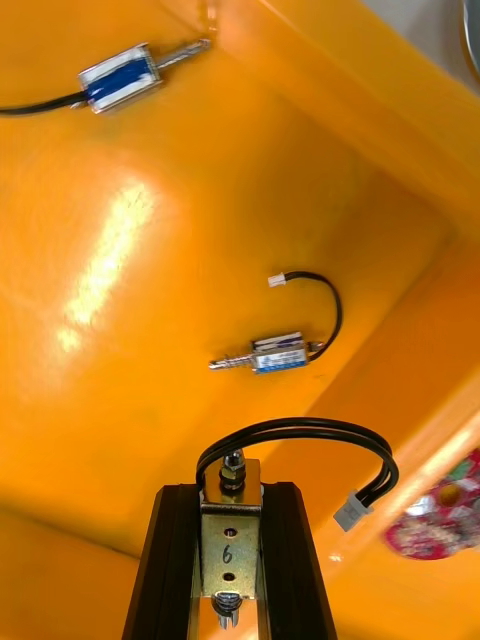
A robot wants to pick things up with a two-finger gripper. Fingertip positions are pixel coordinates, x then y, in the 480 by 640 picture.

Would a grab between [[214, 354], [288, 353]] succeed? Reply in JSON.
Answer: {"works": false, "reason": "too_narrow"}

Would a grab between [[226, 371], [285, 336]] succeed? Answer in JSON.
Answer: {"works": false, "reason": "too_narrow"}

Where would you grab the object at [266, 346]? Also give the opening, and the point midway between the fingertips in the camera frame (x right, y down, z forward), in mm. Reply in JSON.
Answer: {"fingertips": [[249, 326], [263, 379]], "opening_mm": 35, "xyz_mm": [15, 24, 217]}

